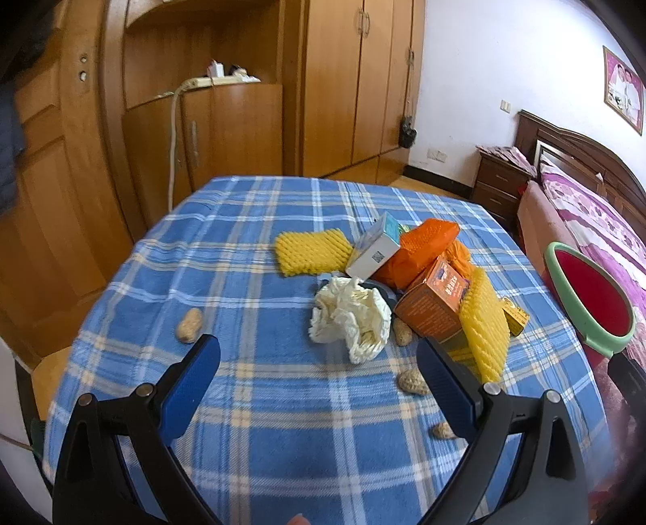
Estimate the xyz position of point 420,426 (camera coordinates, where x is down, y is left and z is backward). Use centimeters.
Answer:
(10.9, -7.0, -13.5)

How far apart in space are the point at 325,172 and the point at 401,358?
0.981m

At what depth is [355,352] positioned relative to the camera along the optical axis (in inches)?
5.99

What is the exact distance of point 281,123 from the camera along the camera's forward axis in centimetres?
78.0

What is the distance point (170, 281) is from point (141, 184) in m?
0.857

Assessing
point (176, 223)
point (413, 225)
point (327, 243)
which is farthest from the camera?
point (413, 225)

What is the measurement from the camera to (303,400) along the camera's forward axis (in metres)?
0.151

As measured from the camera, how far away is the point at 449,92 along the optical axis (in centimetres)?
148.8

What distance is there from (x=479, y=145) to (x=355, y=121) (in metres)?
1.351

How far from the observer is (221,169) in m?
0.721

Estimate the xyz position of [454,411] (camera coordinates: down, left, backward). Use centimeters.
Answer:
(5.0, -4.7, -6.6)

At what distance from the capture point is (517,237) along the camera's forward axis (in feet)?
4.345

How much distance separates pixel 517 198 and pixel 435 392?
199.9 centimetres

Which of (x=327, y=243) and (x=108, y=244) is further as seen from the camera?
(x=108, y=244)

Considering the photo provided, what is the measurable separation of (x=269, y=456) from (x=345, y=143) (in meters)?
1.175

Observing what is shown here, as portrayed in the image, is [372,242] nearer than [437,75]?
Yes

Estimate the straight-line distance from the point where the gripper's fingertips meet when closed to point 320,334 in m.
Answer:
0.055

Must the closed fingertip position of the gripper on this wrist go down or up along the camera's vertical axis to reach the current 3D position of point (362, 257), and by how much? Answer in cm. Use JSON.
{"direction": "up", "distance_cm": 4.3}

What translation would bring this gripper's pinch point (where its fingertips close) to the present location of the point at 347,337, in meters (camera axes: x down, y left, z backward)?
(0.012, -0.019, -0.030)

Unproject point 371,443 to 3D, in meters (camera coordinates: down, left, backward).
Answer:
(0.113, -0.033, -0.128)

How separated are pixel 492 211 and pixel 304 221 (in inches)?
73.20

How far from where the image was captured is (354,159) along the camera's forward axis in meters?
1.200

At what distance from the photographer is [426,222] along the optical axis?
0.706ft

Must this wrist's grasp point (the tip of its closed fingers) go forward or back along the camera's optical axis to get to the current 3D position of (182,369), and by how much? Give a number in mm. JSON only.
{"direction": "back", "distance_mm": 55}

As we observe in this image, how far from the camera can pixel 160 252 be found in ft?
0.842

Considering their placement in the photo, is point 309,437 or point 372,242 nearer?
point 309,437

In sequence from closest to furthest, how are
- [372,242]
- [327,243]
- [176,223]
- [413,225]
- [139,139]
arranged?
[372,242]
[327,243]
[176,223]
[413,225]
[139,139]
